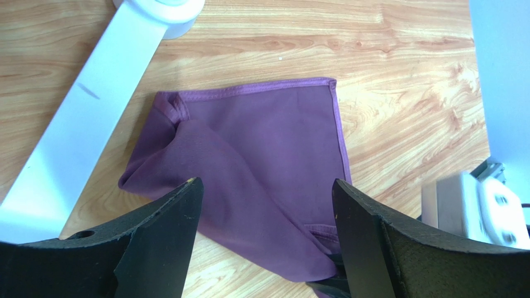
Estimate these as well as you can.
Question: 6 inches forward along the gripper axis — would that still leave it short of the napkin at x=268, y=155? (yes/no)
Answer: no

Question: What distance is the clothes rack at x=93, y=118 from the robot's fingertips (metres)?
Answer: 0.109

